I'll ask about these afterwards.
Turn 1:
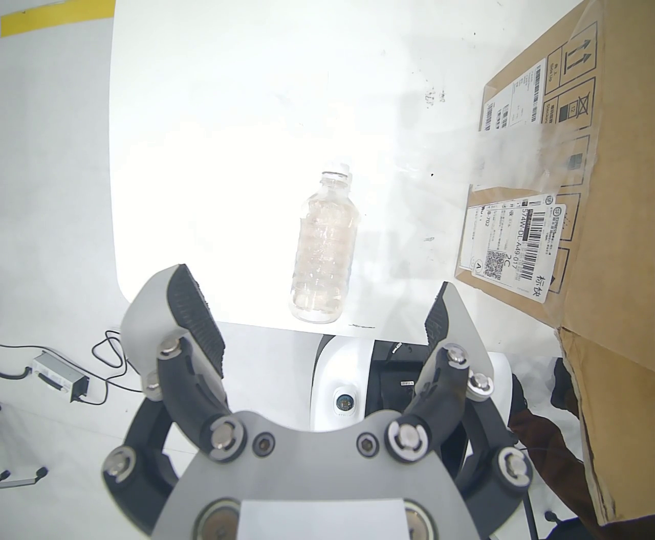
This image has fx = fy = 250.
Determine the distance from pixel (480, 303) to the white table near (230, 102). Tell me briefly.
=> About 415 millimetres, straight-line.
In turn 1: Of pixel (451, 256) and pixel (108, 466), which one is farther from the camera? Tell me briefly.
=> Farther: pixel (451, 256)
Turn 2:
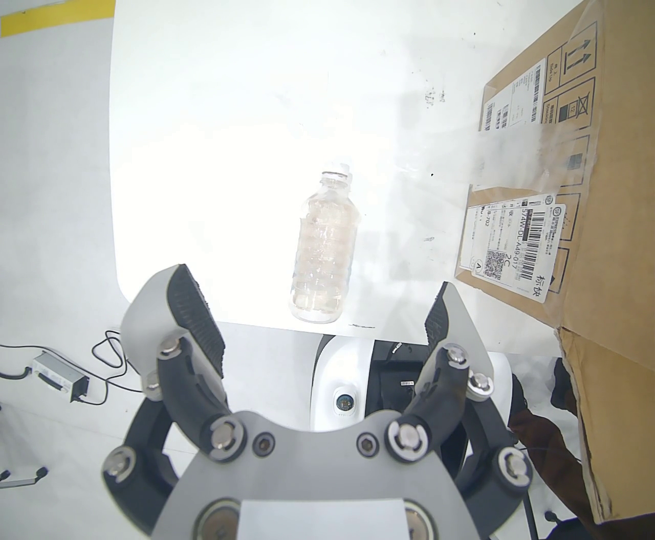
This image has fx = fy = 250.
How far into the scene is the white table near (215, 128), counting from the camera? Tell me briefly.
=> Estimated at 297 millimetres.
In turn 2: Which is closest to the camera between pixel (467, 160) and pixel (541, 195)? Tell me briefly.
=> Closer: pixel (541, 195)
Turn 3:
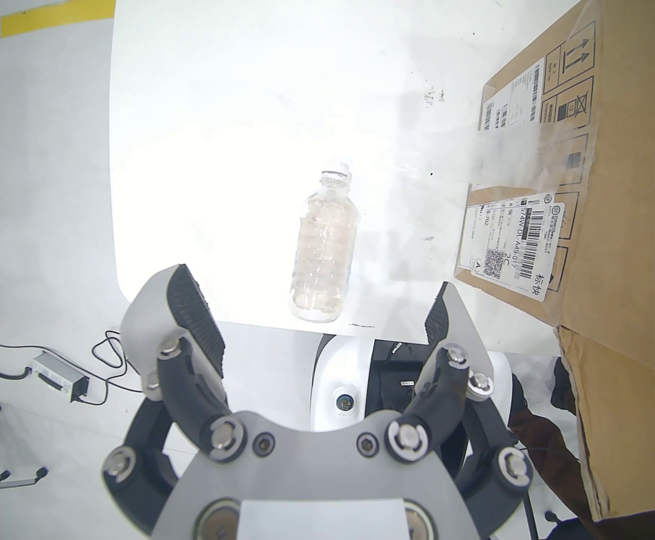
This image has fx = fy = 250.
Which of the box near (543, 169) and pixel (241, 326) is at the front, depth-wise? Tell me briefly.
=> I'd say the box near (543, 169).
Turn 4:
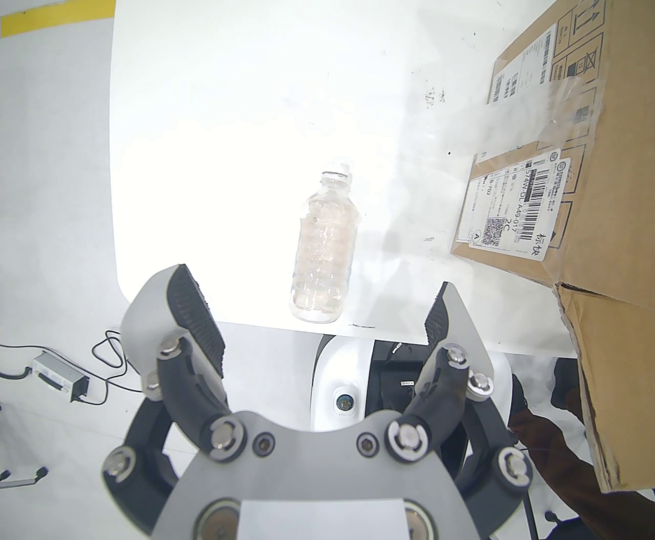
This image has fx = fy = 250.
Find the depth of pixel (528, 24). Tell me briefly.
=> Roughly 250 millimetres.
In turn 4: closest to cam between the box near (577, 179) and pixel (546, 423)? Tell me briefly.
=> The box near (577, 179), I think.
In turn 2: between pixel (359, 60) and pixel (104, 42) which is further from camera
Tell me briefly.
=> Probably pixel (104, 42).
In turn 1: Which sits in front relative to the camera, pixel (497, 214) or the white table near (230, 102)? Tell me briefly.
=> Pixel (497, 214) is nearer the lens.
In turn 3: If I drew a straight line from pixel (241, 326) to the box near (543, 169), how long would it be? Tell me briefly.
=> Estimated: 1042 millimetres.
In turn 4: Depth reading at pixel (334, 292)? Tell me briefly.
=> Its depth is about 298 millimetres.
